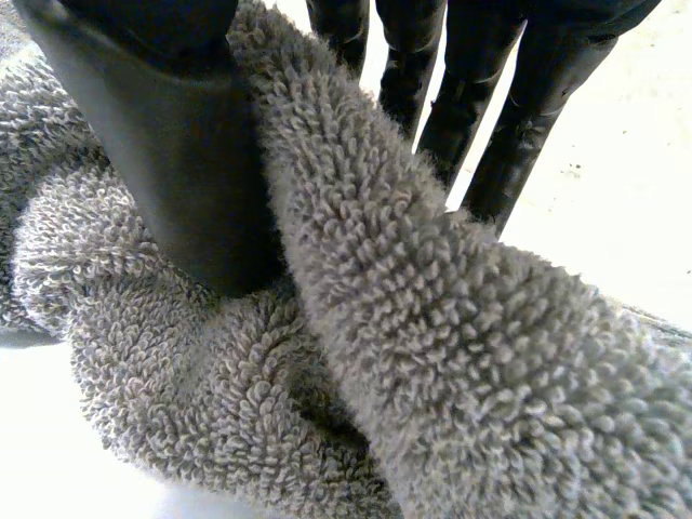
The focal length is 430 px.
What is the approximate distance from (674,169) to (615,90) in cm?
12.6

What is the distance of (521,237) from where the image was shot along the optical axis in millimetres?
528

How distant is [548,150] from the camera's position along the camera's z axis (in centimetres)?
60.9

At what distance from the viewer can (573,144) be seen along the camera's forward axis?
0.590 metres

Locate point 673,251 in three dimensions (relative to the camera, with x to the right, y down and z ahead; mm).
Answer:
(435, -6, 555)

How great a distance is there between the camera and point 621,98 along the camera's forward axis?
55.2 centimetres

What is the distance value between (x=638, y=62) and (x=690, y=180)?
0.163 metres

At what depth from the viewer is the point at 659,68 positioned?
525 millimetres

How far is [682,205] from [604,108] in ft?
0.523

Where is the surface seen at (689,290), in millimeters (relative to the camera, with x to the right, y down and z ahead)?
(453, 45, 551)

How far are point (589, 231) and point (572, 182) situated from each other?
0.075m

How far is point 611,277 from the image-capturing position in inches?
20.38

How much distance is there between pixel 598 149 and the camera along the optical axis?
22.67 inches

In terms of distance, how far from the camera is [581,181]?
594mm

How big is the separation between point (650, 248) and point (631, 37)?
0.892ft

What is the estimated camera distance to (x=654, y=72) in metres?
0.528

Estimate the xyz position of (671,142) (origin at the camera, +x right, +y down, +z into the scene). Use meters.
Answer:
(0.417, -0.144, 0.533)

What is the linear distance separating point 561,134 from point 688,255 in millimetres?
226
